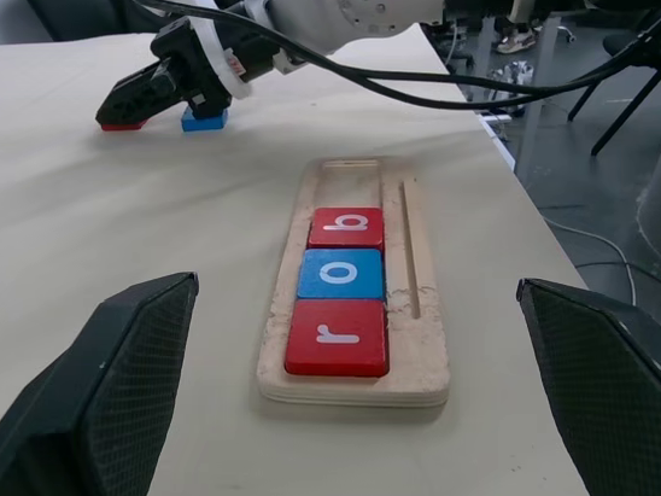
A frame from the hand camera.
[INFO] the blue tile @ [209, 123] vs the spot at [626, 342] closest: spot at [626, 342]
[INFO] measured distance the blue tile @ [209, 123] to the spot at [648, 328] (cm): 29.4
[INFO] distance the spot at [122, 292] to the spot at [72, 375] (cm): 2.3
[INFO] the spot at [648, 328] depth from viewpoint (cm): 6.7
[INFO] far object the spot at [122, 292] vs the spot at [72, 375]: spot at [122, 292]
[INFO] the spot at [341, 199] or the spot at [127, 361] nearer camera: spot at [127, 361]
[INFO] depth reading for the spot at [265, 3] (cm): 26.6
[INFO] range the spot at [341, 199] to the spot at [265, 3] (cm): 12.6
